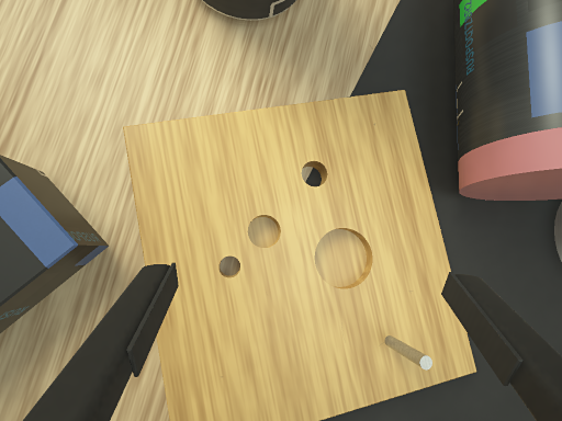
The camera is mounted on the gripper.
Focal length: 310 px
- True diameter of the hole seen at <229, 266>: 0.4 inches
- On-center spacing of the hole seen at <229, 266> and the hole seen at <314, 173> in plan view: 2.3 inches
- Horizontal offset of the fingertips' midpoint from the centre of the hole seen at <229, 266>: 0.8 inches
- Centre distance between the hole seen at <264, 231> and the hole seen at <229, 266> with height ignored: 0.9 inches
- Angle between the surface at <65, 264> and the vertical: 0 deg
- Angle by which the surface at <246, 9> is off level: 90 deg
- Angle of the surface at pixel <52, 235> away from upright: 90 deg
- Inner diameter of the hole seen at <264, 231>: 0.6 inches
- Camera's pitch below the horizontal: 79 deg
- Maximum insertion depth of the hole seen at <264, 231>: 0.4 inches
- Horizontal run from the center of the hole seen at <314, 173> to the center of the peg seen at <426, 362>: 3.3 inches
